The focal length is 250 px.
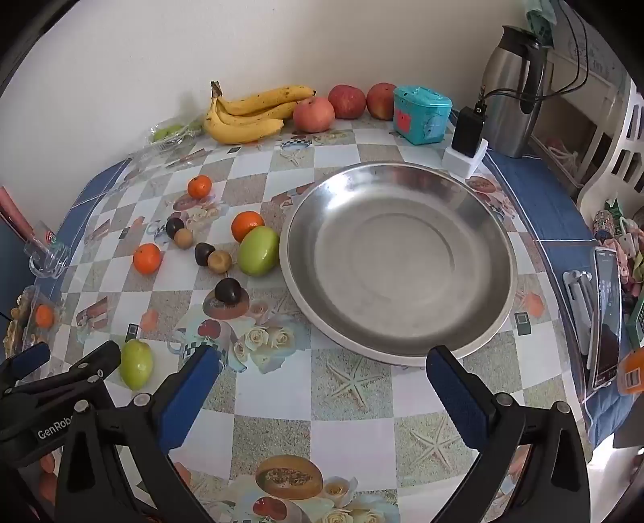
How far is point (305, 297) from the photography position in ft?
0.634

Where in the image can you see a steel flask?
[510, 119]

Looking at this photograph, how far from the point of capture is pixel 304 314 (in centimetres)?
18.4

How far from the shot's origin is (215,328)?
8.53 inches

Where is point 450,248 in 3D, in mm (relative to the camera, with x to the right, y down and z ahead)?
(138, -30, 236)

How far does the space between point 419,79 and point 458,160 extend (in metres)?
0.275

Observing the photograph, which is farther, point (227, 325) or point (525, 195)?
point (525, 195)

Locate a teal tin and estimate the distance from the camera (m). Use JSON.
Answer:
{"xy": [420, 114], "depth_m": 0.287}

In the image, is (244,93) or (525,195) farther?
(244,93)

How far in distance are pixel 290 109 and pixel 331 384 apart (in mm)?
445

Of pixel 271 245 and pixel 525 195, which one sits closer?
pixel 271 245

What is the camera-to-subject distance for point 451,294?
0.691 ft

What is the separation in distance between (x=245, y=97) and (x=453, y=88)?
17.64 inches

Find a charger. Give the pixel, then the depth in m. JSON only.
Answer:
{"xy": [467, 132], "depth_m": 0.247}

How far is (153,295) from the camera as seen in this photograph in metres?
0.245

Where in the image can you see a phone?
[605,318]

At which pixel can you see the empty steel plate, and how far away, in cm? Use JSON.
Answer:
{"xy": [398, 257], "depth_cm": 23.7}

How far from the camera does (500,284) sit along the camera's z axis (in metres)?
0.187

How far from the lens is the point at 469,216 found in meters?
0.239

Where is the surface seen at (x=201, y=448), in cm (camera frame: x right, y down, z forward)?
(-10.4, 15.0, 15.8)

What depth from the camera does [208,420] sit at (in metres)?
0.173

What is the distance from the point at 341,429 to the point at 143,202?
17.76 inches
